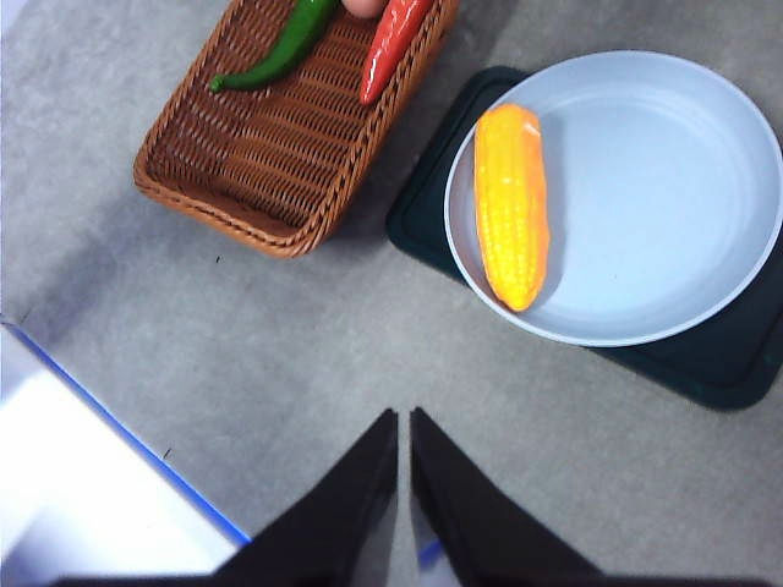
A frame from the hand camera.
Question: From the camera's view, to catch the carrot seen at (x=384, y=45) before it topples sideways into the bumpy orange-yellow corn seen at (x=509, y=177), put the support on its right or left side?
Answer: right

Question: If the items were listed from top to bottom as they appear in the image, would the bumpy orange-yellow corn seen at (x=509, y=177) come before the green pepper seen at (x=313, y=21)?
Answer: no

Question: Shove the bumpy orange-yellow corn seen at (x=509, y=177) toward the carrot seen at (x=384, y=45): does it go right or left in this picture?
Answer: left

